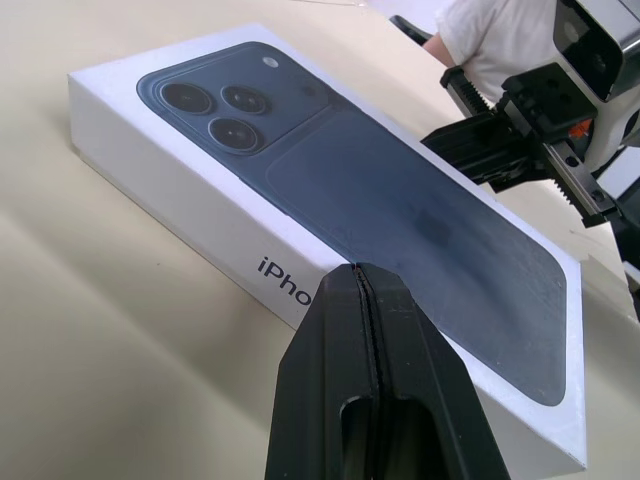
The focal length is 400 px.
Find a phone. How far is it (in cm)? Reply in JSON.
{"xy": [265, 119], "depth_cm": 13.4}
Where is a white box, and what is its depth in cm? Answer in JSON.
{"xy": [501, 282], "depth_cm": 13.5}
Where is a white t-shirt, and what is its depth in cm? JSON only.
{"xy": [498, 39], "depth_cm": 79.0}
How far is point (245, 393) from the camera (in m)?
0.101
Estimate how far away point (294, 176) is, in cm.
12.1
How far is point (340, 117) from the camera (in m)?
0.157
